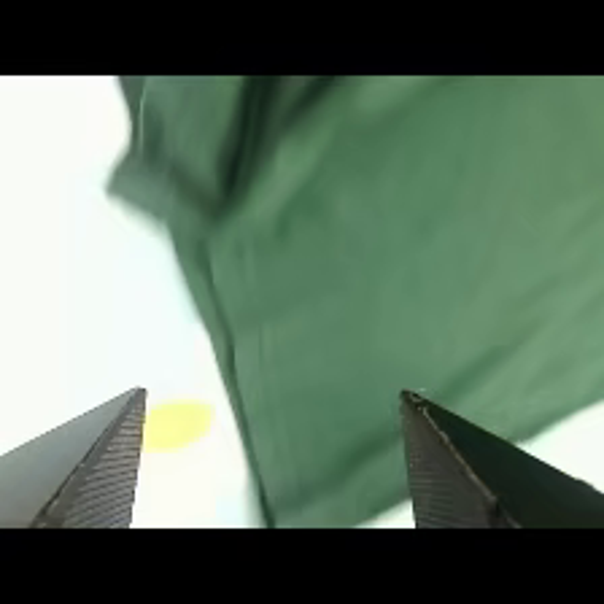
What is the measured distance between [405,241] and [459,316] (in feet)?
0.205

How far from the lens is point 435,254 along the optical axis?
0.304 m

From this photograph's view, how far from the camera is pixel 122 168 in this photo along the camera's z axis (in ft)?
0.755

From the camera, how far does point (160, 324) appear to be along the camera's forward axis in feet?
0.864

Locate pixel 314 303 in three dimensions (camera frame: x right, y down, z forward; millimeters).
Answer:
(14, -4, 289)

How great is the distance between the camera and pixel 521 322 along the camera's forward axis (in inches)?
13.96

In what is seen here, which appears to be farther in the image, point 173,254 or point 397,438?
point 397,438

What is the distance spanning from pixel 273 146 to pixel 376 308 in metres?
0.100

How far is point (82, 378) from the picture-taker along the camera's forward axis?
261 mm

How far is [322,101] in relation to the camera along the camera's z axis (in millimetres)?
244

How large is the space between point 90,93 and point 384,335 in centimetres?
17.5

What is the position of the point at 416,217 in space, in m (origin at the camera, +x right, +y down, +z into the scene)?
(0.060, -0.043, 0.289)

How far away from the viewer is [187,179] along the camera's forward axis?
0.792 feet

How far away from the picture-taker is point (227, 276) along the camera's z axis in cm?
26.5

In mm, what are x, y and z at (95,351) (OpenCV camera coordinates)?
(-74, 16, 257)

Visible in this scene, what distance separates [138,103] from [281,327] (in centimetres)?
11.5

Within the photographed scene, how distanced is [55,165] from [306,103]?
0.093 m

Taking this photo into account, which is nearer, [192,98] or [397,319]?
[192,98]

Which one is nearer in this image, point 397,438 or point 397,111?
point 397,111

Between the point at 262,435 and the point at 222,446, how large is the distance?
0.82 inches

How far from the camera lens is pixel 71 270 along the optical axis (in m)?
0.237
